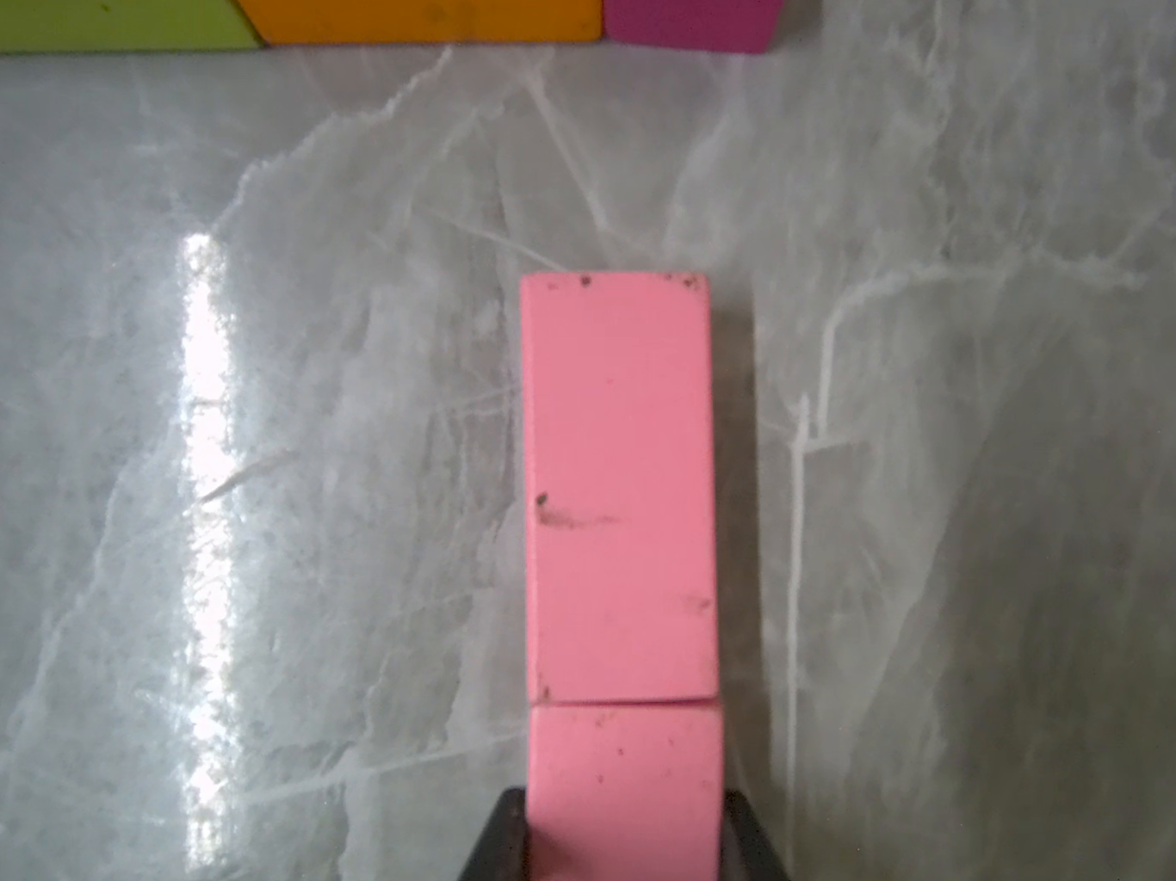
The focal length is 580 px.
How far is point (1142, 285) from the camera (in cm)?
10.8
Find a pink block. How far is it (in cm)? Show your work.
Position in the image: (617, 333)
Edge pixels: (527, 489), (713, 486)
Size in the image = √((713 − 527)² + (489 − 486)²) = 186 px
Actual size ≈ 2.8 cm
Distance from the camera = focal length × actual size / size in the image = 580 × 2.8 / 186 = 8.7 cm
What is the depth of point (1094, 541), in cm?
10.6
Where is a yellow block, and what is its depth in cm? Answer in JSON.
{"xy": [3, 21], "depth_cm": 9.0}
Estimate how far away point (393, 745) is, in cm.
9.8
